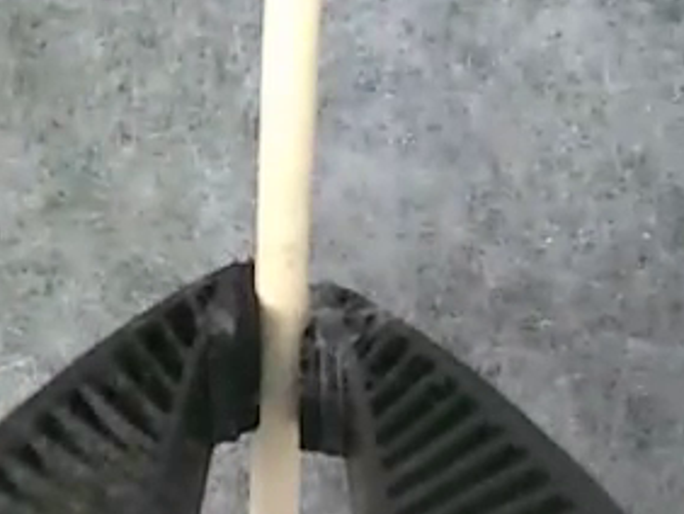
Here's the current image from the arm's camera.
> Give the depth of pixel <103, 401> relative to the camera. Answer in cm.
10.8 cm.
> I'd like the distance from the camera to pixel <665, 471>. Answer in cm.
15.9 cm.
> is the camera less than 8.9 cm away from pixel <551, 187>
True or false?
False.
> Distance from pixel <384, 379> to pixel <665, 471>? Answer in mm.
63 mm.
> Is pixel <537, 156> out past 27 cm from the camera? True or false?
False.
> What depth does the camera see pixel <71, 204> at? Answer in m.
0.161 m.
